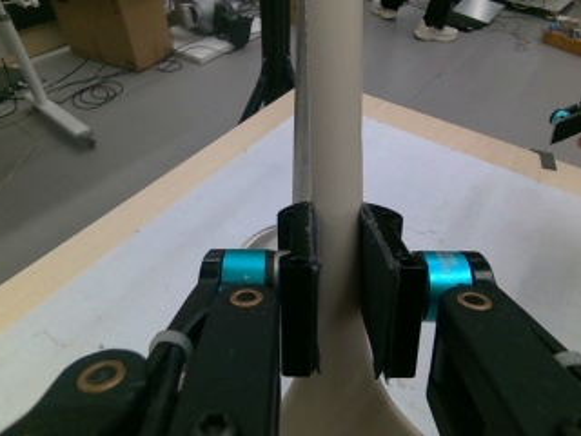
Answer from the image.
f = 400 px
As far as I can tell, the point at (x=249, y=77) is 2.124 m from the camera.
The scene depth at the point at (x=39, y=124) is 1.797 m.
Of the point at (x=532, y=238) and the point at (x=351, y=387), nearest the camera position is the point at (x=351, y=387).
The distance between the lens and the point at (x=483, y=113) is 1.805 m.
In this image, the depth of the point at (x=118, y=302) is roughly 0.412 m.
The distance between the lens and the point at (x=169, y=260) is 0.452 m.
